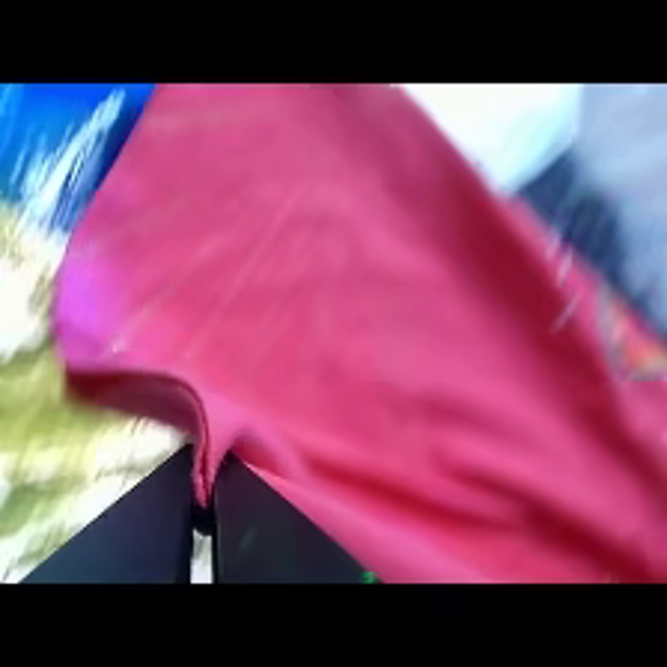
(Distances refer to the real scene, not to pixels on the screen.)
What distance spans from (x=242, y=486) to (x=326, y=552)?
3.1 centimetres

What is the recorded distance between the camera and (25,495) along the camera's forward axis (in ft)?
0.89

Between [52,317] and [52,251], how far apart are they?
0.083 ft

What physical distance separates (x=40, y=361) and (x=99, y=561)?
0.18 m

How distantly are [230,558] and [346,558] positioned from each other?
0.02 metres

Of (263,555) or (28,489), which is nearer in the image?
(263,555)

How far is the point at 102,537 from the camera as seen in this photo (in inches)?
4.39

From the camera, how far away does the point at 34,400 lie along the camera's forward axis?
0.889ft

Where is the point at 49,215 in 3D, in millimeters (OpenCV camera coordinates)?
(-99, -49, 273)

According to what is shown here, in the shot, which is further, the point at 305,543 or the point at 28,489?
the point at 28,489

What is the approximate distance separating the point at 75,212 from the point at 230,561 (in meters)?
0.20

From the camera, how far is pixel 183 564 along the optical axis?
137mm

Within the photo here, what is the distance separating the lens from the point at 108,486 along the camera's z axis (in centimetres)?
28.4

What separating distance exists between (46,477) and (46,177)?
0.377 ft

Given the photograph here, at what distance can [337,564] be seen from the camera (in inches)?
4.13

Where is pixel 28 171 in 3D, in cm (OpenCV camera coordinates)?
(-10.6, -6.6, 27.0)

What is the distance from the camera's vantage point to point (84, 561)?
0.339ft

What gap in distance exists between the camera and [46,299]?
272 mm

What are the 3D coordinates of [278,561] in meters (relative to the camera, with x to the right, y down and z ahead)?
(-0.004, 0.032, 0.105)

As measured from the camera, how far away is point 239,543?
11.2 centimetres
